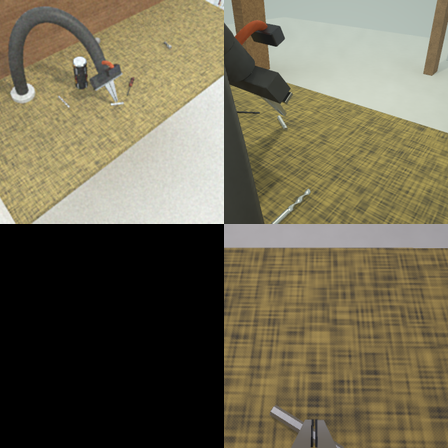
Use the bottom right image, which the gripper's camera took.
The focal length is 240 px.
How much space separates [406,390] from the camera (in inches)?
6.50

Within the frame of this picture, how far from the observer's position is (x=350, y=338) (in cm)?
18.2

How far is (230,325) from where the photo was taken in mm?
179

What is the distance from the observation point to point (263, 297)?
194mm

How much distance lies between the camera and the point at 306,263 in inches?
8.51

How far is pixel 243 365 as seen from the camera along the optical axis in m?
0.164

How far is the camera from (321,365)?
16.9 centimetres

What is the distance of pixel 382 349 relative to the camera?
0.588ft

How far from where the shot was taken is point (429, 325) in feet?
0.632
